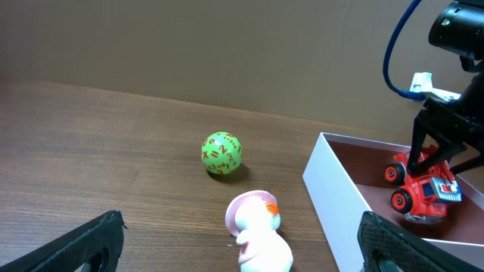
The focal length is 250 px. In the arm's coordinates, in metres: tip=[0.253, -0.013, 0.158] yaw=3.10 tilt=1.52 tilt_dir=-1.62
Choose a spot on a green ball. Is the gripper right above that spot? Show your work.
Green ball: pixel (222, 150)
Where the gripper would land: below the image
Error right in the image ~ -0.007 m
Error up in the image ~ 0.231 m
Image right, in the arm's axes = (cos(yaw), sin(yaw)) = (cos(3.10), sin(3.10)) = (-0.999, 0.042)
Image up, in the arm's axes = (-sin(yaw), cos(yaw)) = (-0.042, -0.999)
Move = error right * image right + error up * image up = -0.007 * (-0.999, 0.042) + 0.231 * (-0.042, -0.999) = (-0.003, -0.231) m
Target = tip + move = (0.253, -0.013) + (-0.003, -0.231) = (0.250, -0.244) m
Distance to move = sqrt((-0.003)**2 + (-0.231)**2) = 0.231 m
Lined up (within 0.02 m)? 0.231 >= 0.02, so no
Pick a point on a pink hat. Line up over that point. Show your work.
Pink hat: pixel (262, 195)
Where the gripper would land: below the image
Error right in the image ~ 0.049 m
Error up in the image ~ 0.157 m
Image right, in the arm's axes = (cos(yaw), sin(yaw)) = (cos(3.10), sin(3.10)) = (-0.999, 0.042)
Image up, in the arm's axes = (-sin(yaw), cos(yaw)) = (-0.042, -0.999)
Move = error right * image right + error up * image up = 0.049 * (-0.999, 0.042) + 0.157 * (-0.042, -0.999) = (-0.056, -0.155) m
Target = tip + move = (0.253, -0.013) + (-0.056, -0.155) = (0.197, -0.168) m
Distance to move = sqrt((-0.056)**2 + (-0.155)**2) = 0.165 m
Lined up already (within 0.02 m)? 0.165 >= 0.02, so no
